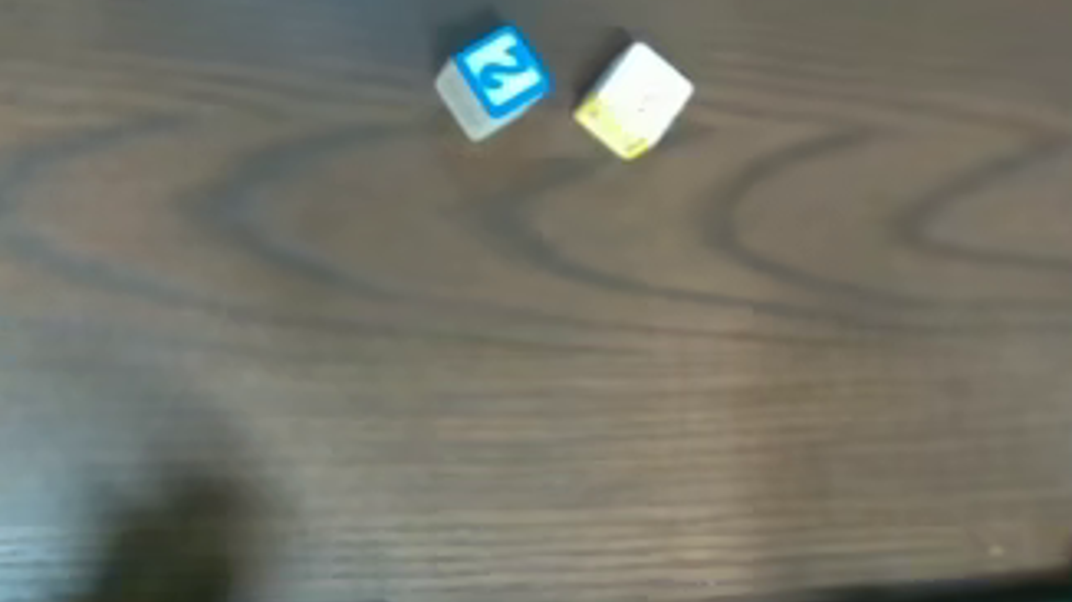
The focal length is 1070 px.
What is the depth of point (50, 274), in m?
0.388
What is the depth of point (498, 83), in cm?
40.8
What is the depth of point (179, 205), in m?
0.403
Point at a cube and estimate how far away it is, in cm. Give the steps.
Location: (491, 80)
Edges: (452, 109), (533, 53)
Span in pixels = √((533 - 452)² + (109 - 53)²) = 98 px
True span ≈ 3.8 cm
Distance = focal length × true span / span in pixels = 1070 × 3.8 / 98 = 41.5 cm
